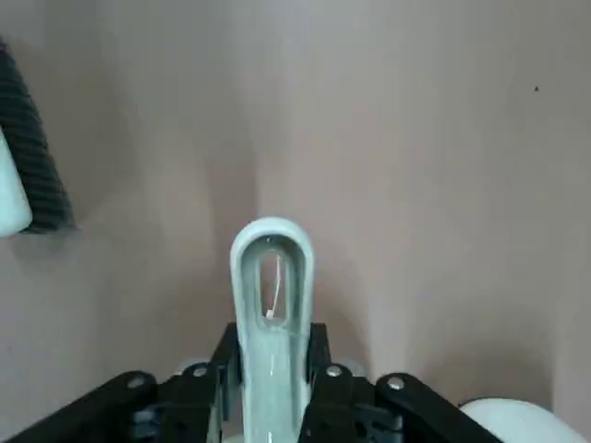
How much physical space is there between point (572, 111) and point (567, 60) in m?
0.041

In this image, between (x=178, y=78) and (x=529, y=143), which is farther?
(x=529, y=143)

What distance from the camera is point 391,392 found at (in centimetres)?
9.8

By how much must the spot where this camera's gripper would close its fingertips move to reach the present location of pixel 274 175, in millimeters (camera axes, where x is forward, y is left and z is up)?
(132, 10, 91)

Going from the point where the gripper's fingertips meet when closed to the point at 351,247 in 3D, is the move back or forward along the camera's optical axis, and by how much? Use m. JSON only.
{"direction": "forward", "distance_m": 0.147}

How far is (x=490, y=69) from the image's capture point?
28.6 centimetres

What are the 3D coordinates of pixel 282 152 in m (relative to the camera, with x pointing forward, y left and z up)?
(0.285, 0.012, 0.059)

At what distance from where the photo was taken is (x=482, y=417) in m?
0.313

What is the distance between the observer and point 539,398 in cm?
34.0

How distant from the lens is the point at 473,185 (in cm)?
30.1

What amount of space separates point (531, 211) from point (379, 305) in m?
0.155

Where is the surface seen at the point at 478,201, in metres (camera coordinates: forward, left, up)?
(0.304, -0.155, 0.021)

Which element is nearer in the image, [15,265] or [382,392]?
[382,392]

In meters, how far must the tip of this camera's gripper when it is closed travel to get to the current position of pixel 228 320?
0.161

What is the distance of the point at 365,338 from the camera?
318 mm

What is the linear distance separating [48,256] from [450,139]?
0.340 metres

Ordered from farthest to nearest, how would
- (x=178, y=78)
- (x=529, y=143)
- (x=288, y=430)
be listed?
(x=529, y=143) > (x=178, y=78) > (x=288, y=430)

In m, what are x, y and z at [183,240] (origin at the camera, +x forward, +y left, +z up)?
(0.292, 0.093, -0.011)

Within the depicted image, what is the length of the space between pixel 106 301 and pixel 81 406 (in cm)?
22.8

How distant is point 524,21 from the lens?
0.282 meters

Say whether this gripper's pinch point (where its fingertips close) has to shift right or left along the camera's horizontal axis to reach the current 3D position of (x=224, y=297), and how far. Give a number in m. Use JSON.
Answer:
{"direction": "left", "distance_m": 0.053}

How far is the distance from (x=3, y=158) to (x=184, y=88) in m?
0.126

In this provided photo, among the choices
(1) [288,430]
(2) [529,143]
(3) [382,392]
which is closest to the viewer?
(3) [382,392]

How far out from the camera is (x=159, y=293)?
11.72 inches

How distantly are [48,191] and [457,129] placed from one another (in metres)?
0.319

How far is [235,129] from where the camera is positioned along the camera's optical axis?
11.01 inches

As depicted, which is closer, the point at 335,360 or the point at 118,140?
the point at 118,140
